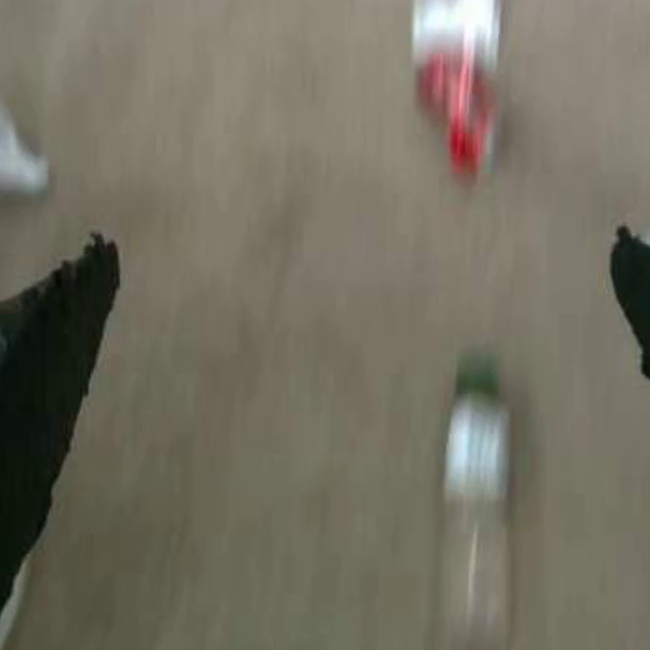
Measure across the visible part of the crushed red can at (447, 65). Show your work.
True span: about 9.4 cm
Edge pixels: (414, 65), (496, 65)
Span in pixels = 496 - 414 = 82 px
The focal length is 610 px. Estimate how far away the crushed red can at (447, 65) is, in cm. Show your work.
Distance from the camera = focal length * true span / span in pixels = 610 * 9.4 / 82 = 69.9 cm
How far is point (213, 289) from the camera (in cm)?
73.0
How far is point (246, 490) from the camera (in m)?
0.617
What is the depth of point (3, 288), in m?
0.860
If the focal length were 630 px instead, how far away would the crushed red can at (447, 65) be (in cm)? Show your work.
Distance from the camera = focal length * true span / span in pixels = 630 * 9.4 / 82 = 72.2 cm
